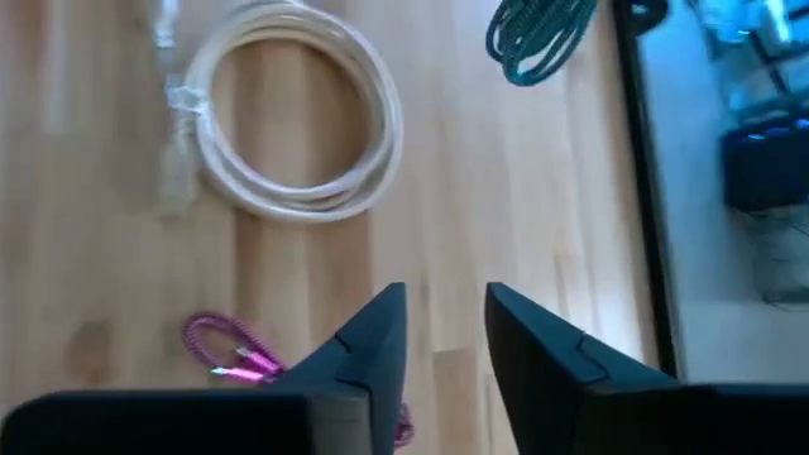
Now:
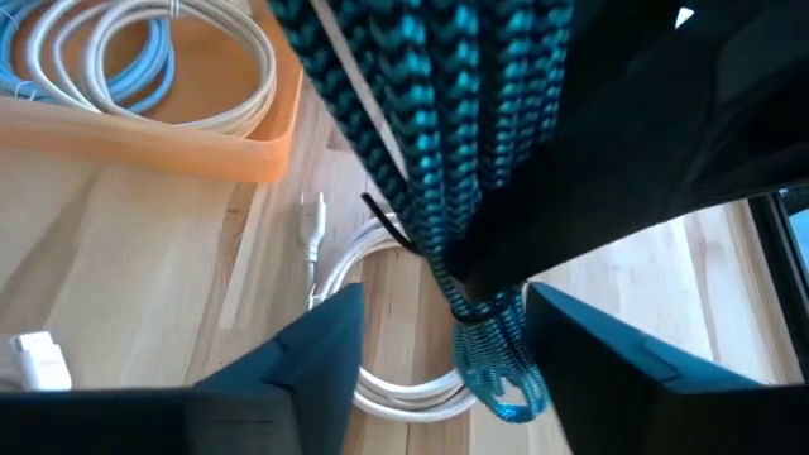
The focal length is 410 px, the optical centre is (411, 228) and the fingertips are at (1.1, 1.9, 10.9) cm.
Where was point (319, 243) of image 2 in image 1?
[170, 25]
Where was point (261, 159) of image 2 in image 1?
out of view
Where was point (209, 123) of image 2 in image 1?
out of view
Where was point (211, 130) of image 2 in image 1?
out of view
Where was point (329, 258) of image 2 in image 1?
[188, 46]
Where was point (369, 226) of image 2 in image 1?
[250, 3]
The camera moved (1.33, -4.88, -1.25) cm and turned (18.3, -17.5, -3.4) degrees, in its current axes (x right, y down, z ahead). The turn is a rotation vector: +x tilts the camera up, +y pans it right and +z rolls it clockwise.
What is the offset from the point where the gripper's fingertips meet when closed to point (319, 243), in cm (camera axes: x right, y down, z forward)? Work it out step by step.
Match in image 1: (170, 25)
Lens distortion: small
Corrected for the turn = (170, 25) rotated by (-18.3, 17.5, 3.4) degrees = (337, 176)
Shift in y = 176 - 243 = -67 px
Pixels from centre = 176 - 228 = -52 px
Depth = (focal length * move down - pixels from centre * move ahead) / shift = (410 * (-4.88) - (-52) * (-1.25)) / (-67) = (-2000.8 - 65) / (-67) = -2065.8 / (-67) = 30.8 cm
Right of the camera = (x - centre x) * depth / focal length = (319 - 411) * 30.8 / 410 = -6.9 cm
Down from the camera = (y - centre y) * depth / focal length = (243 - 228) * 30.8 / 410 = 1.1 cm
From the fingertips = (right, down, depth) - fingertips = (-6.9, 1.1, 30.8) - (1.1, 1.9, 10.9) = (-8.0, -0.8, 19.9) cm
If I closed now, would that point be between the fingertips? no
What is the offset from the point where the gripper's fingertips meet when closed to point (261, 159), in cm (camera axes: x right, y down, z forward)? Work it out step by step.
Match in image 1: out of view, so can't triangulate
Depth ≈ 28.0 cm
Right of the camera ≈ -10.4 cm
Down from the camera ≈ -4.7 cm
From the fingertips = (right, down, depth) - fingertips = (-10.4, -4.7, 28.0) - (1.1, 1.9, 10.9) = (-11.5, -6.6, 17.1) cm
If I closed now, would that point be between the fingertips? no
